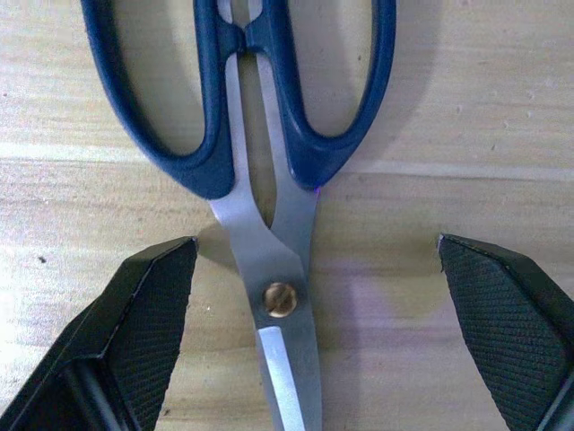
Depth to the surface at (x=167, y=218), please. In mm, please. Format: JSON
Answer:
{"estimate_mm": 105}
Tell me: the surface at (x=529, y=378) or the surface at (x=80, y=125), which is nearer the camera? Format: JSON
Answer:
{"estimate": "surface at (x=529, y=378)"}
What's the camera's distance to the surface at (x=418, y=19)? In mm, please. Format: JSON
Answer:
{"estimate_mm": 102}
Guess how far the surface at (x=238, y=70) is from the lens. In mm, please. Format: JSON
Answer:
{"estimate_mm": 96}
Order the surface at (x=500, y=371) and the surface at (x=312, y=263) by distance to the camera: which is closest? Format: JSON
Answer:
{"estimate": "surface at (x=500, y=371)"}
Find the real distance, not the image one, between the surface at (x=80, y=125) and the surface at (x=500, y=371). In mm, please. Format: JSON
Answer:
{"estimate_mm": 126}
